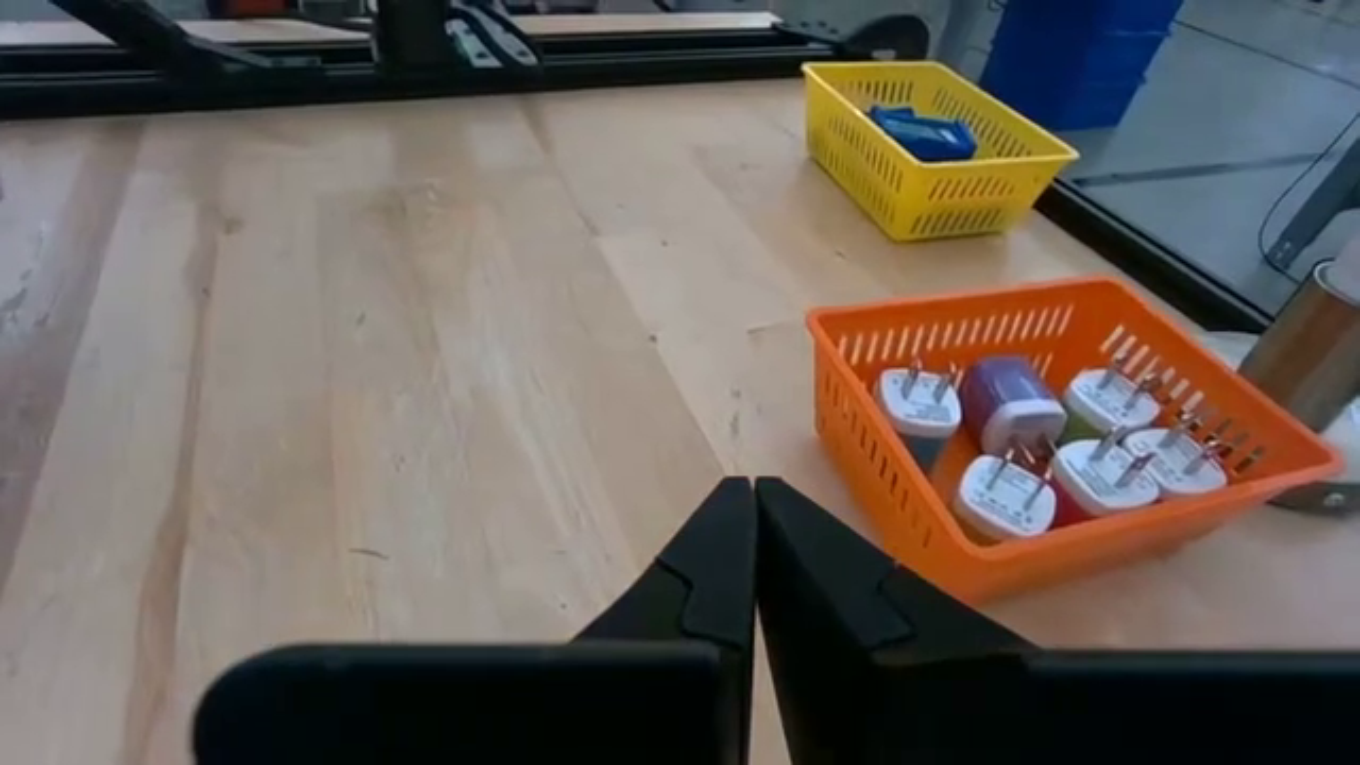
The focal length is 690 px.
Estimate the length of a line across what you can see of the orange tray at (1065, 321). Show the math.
Physical span ≈ 15.8 cm
Opposite edges: (833, 463), (1281, 412)
Apparent span = √((1281 − 833)² + (463 − 412)²) = 451 px
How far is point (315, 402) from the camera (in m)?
0.279
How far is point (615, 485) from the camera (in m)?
0.270
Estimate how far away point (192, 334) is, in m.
0.298
